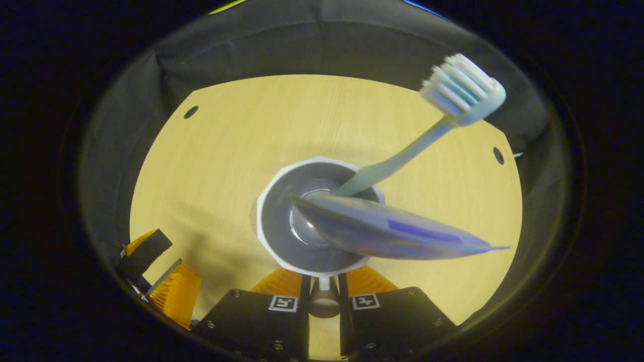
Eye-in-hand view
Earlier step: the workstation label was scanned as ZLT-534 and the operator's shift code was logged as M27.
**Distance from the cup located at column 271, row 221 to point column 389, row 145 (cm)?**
22.3 centimeters

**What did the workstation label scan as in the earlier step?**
The workstation label scanned as ZLT-534.

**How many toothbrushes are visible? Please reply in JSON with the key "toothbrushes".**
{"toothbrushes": 1}

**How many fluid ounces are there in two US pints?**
There are 32 US fluid ounces in two US pints.

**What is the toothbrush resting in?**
The toothbrush is resting in a cup with a white rim and a grey inside.

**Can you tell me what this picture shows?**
A wide-angle view from a gripper looks down on a light wooden table, where a cup holds a pale green toothbrush and a translucent, purplish tube-like item.

